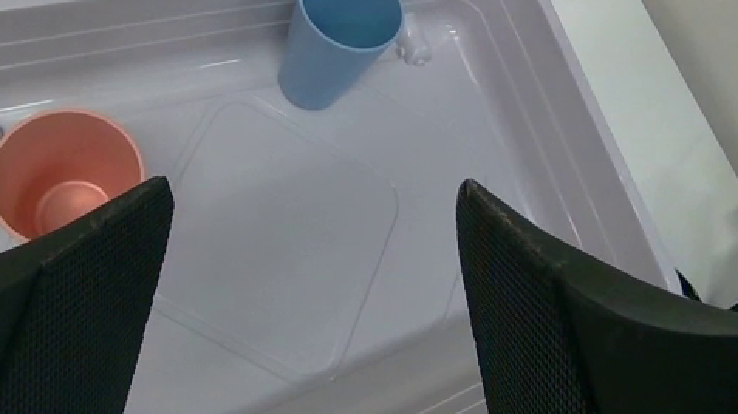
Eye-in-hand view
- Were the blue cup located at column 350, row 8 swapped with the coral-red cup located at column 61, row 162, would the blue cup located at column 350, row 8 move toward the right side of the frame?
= no
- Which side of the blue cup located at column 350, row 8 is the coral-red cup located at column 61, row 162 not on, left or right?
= right
